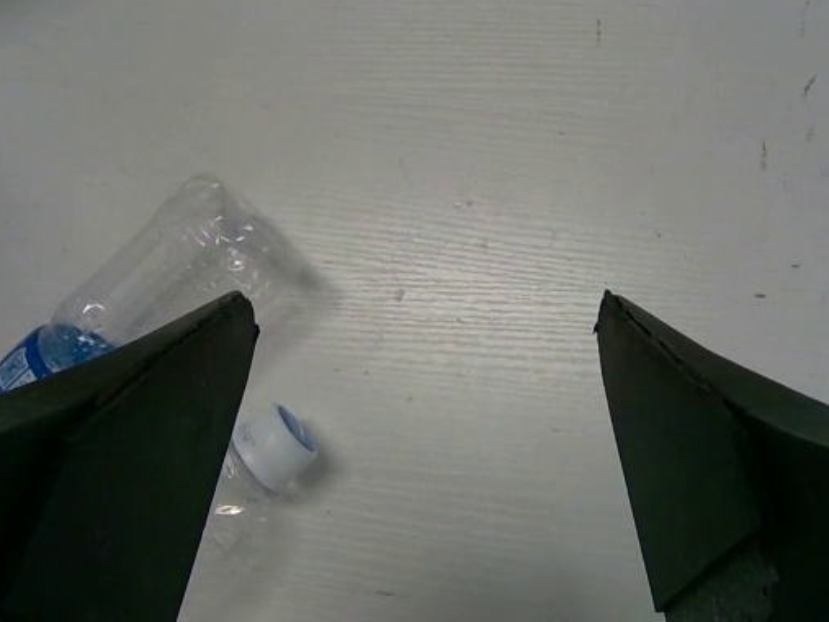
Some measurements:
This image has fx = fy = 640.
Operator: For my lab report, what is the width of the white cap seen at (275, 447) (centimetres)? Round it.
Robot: Around 3 centimetres across.
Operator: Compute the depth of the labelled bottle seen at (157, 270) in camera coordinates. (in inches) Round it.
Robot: I'd estimate 13 inches.
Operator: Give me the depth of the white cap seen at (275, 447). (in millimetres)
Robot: The white cap seen at (275, 447) sits about 254 millimetres away.
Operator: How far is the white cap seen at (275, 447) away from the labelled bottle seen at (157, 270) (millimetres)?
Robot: Estimated: 123 millimetres.
